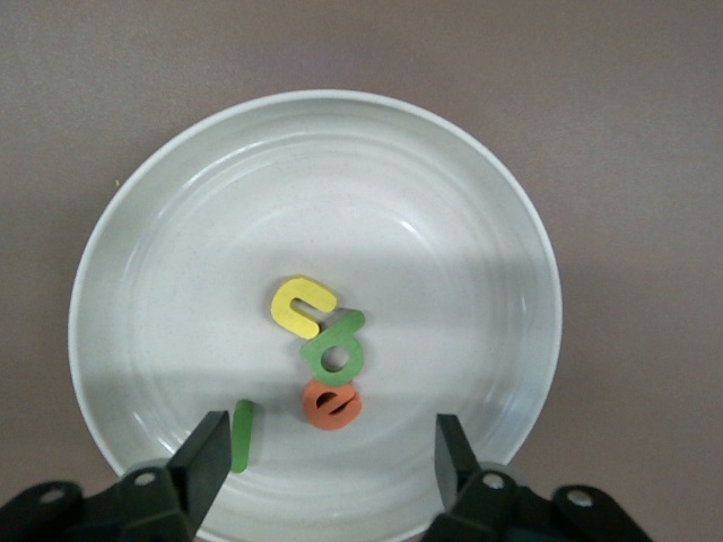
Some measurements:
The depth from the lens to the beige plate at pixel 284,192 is 18 centimetres.
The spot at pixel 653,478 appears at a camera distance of 25 centimetres.
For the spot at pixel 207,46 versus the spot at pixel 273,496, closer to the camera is the spot at pixel 207,46.
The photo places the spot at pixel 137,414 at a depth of 18 centimetres.
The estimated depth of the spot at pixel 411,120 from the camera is 17 centimetres.
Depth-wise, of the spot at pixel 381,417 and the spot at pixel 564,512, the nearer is the spot at pixel 564,512.
